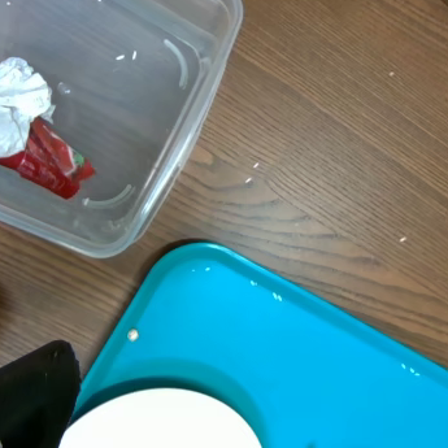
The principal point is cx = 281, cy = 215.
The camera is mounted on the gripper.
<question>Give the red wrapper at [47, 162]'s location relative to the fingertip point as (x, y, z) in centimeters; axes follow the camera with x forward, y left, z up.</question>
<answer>20.1, 16.4, 7.1</answer>
